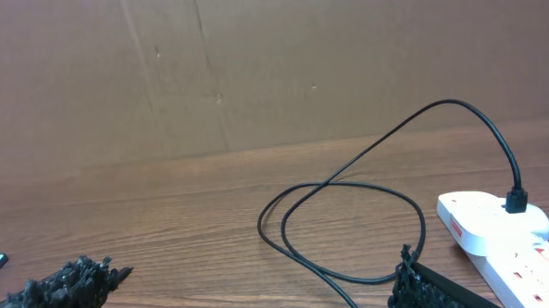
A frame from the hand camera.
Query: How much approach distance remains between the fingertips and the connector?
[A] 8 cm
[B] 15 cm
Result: B
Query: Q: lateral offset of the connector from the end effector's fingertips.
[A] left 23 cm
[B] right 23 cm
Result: B
